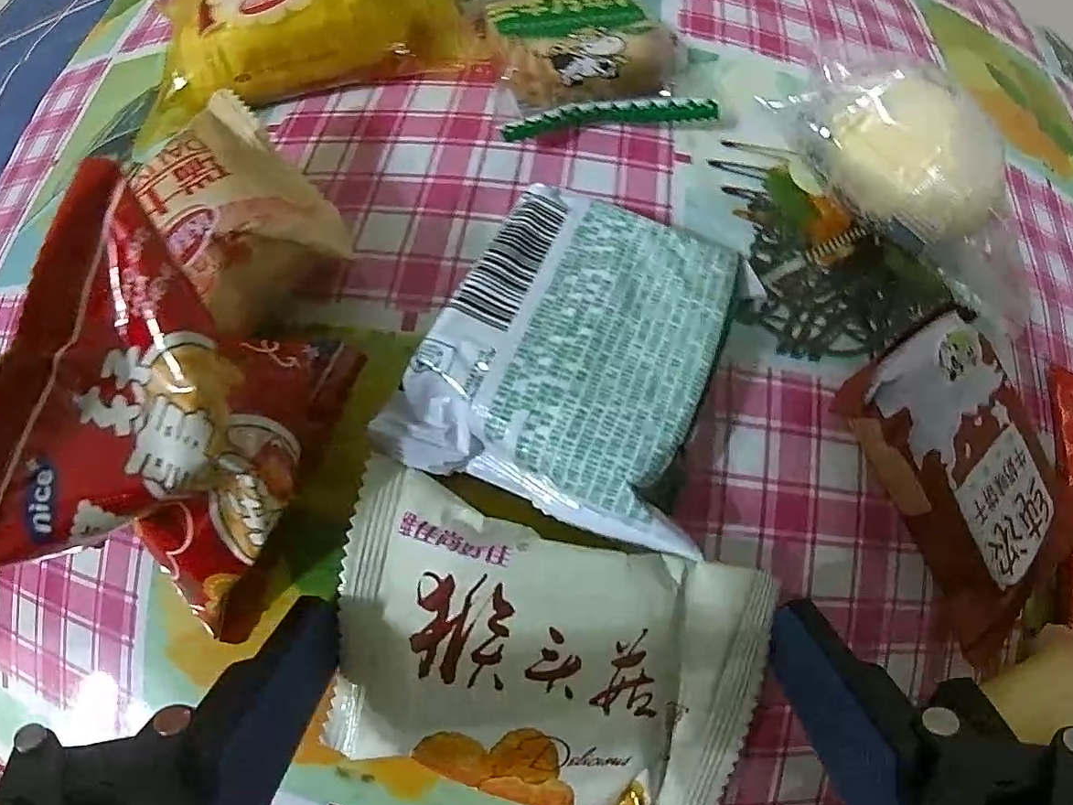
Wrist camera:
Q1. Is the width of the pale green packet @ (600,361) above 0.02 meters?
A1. yes

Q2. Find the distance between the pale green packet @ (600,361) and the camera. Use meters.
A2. 0.101 meters

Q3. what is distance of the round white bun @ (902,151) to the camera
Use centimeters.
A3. 10.8 centimeters

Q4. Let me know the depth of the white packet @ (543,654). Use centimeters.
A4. 10.0 centimeters

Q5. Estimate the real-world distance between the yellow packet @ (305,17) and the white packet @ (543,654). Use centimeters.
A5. 17.3 centimeters

